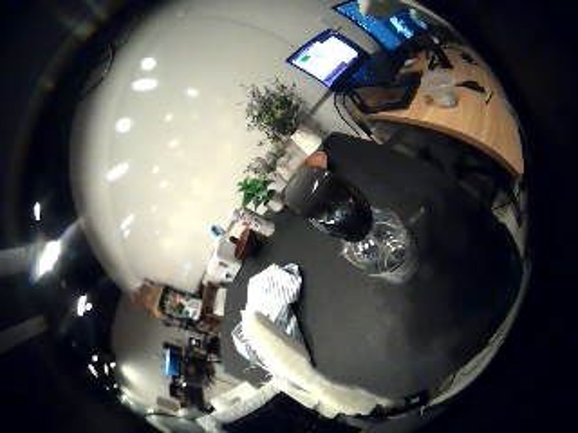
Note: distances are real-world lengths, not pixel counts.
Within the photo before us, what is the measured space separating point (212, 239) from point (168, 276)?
1273 millimetres

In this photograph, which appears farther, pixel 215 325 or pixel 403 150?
pixel 215 325

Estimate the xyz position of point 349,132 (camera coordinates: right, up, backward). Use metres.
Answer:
(0.349, 0.461, -0.657)

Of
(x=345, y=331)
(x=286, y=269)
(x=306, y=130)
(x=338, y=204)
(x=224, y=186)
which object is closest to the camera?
(x=338, y=204)

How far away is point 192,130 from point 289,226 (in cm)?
77.4

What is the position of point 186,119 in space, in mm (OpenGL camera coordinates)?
(-579, 546, -567)

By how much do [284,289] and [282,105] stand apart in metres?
0.62

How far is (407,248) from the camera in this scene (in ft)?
0.32

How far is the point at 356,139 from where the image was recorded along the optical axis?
432mm

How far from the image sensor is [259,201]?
24.71 inches

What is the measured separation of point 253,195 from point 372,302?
1.893 feet

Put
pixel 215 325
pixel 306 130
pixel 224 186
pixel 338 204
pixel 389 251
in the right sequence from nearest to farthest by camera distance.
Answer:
pixel 338 204, pixel 389 251, pixel 306 130, pixel 224 186, pixel 215 325

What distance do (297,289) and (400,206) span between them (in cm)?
30.2

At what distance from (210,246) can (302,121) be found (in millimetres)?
1210

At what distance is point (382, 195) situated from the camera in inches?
10.53

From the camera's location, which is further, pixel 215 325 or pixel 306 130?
pixel 215 325

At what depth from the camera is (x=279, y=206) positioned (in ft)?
2.11

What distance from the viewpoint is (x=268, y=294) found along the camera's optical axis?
1.065 feet

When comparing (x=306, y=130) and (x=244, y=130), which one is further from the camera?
(x=244, y=130)

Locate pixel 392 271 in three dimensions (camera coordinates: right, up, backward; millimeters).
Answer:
(102, -56, -106)

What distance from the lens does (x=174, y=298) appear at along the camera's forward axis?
1.02 meters

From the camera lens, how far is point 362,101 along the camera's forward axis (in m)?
0.43

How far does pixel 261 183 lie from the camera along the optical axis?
22.02 inches
